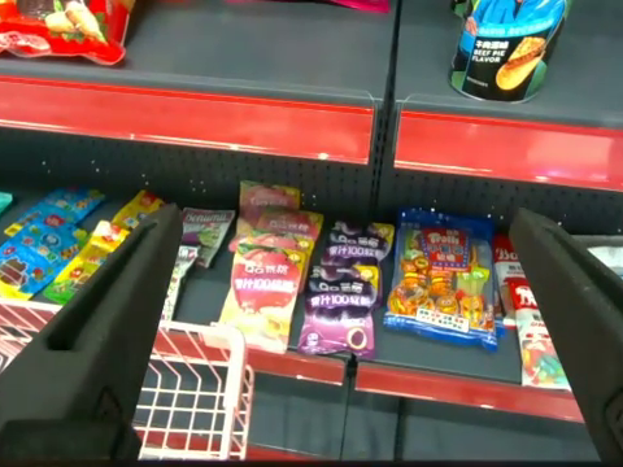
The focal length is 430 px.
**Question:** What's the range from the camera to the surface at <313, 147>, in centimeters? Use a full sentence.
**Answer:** In camera coordinates, the surface at <313, 147> has a depth of 31.0 centimeters.

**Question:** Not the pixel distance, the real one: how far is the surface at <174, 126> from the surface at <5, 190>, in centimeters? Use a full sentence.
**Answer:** From the surface at <174, 126> to the surface at <5, 190> it is 72.9 centimeters.

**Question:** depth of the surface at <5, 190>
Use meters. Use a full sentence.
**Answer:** Measured from the camera, the surface at <5, 190> is 0.848 meters away.

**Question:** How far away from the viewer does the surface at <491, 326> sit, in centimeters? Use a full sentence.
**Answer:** The distance from the camera to the surface at <491, 326> is 60.2 centimeters.

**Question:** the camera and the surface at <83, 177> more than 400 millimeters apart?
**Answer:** yes

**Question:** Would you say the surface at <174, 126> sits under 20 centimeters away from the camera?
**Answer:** no

